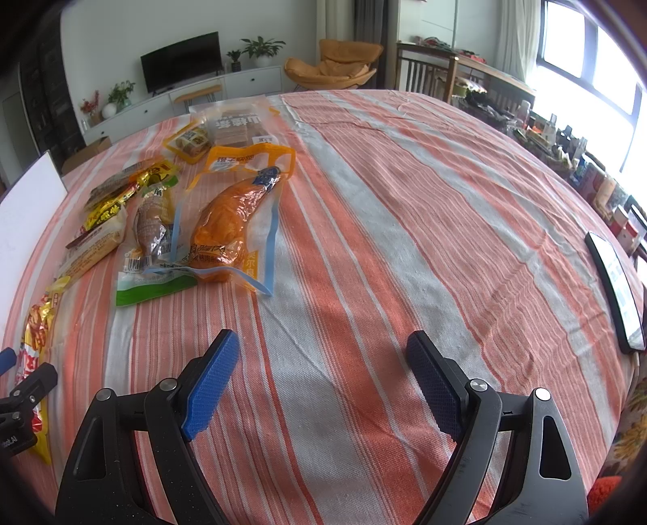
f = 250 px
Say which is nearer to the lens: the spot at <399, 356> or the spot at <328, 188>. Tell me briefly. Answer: The spot at <399, 356>, by the look of it.
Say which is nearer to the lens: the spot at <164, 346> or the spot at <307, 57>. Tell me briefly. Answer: The spot at <164, 346>, by the look of it.
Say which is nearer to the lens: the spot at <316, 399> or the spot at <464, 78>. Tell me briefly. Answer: The spot at <316, 399>, by the look of it.
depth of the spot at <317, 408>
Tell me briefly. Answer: The spot at <317, 408> sits about 9.9cm away.
